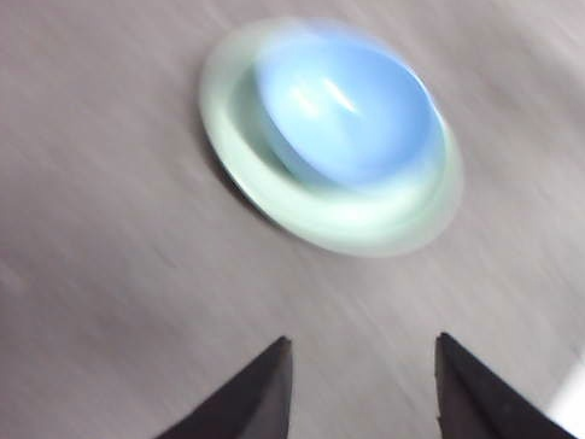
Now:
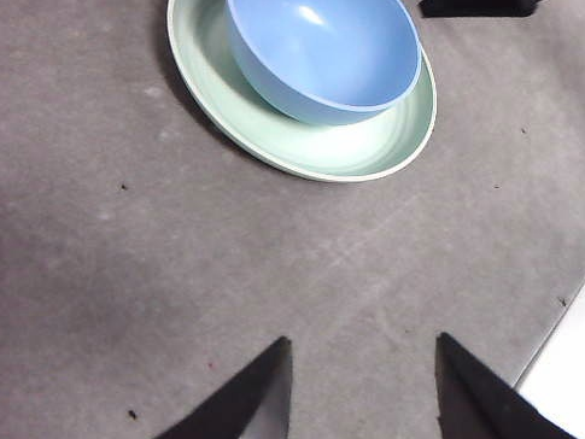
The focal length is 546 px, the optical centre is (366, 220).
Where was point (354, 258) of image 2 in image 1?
[378, 326]
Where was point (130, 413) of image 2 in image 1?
out of view
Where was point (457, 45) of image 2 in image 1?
[479, 113]
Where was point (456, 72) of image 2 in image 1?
[478, 140]
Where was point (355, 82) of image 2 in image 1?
[380, 156]
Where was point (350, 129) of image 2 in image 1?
[376, 200]
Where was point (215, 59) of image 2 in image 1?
[252, 140]
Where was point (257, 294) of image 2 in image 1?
hidden
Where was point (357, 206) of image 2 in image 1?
[382, 274]
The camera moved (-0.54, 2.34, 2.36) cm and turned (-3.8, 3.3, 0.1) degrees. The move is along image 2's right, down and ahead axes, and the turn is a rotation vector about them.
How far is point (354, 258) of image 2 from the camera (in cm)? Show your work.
Same point in image 1: (378, 326)
Lens distortion: small
With the camera's turn undone = (378, 326) rotated by (3.8, -3.3, -0.1) degrees = (347, 289)
Disparity in y = 289 - 258 = 31 px
Pixels from centre = 289 - 220 = 69 px
Depth = (focal length * move down - pixels from centre * move ahead) / disparity = (546 * 2.34 - 69 * 2.36) / 31 = (1277.64 - 162.84) / 31 = 1114.8 / 31 = 36.0 cm
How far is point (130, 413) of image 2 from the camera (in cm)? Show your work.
Same point in image 1: out of view, so can't triangulate
Estimated depth ~ 26.7 cm
